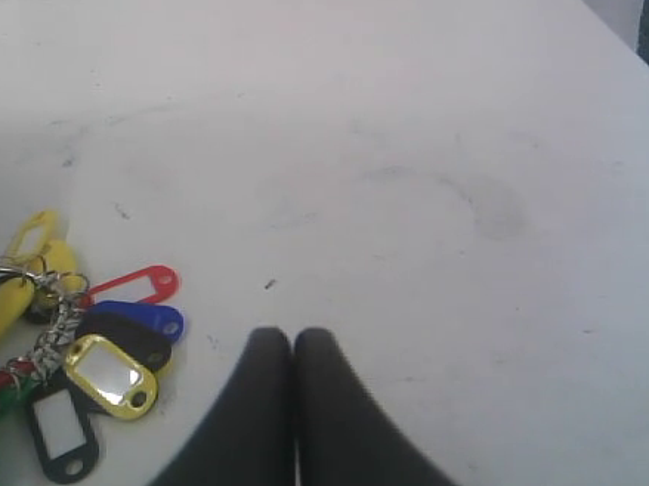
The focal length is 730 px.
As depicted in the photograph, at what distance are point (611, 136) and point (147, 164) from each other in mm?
284

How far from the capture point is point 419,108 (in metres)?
0.486

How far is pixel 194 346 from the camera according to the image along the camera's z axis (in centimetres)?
33.4

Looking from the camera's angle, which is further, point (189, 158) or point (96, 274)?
point (189, 158)

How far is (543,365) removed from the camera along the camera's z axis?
0.322 m

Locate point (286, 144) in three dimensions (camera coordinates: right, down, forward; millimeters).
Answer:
(-24, -63, 459)

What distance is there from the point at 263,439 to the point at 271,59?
0.493m

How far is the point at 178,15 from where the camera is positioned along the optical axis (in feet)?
2.040

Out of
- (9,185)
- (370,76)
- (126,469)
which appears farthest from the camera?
(370,76)

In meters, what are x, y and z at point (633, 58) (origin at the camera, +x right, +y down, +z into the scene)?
(0.218, -0.131, 0.526)

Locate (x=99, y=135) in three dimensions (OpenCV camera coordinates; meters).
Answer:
(-0.150, -0.072, 0.476)

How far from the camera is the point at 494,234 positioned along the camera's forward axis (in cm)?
38.7

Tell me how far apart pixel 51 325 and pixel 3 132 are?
0.720 ft

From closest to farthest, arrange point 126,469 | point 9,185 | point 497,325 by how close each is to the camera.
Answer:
1. point 126,469
2. point 497,325
3. point 9,185

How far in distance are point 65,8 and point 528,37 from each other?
407mm

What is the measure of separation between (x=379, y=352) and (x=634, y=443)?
0.104 m

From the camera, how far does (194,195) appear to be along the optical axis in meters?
0.421

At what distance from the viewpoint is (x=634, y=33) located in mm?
859

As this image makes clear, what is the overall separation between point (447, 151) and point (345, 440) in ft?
1.234

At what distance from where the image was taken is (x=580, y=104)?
48.1 centimetres

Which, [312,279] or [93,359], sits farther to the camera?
[312,279]

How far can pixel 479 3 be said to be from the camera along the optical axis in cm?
61.1
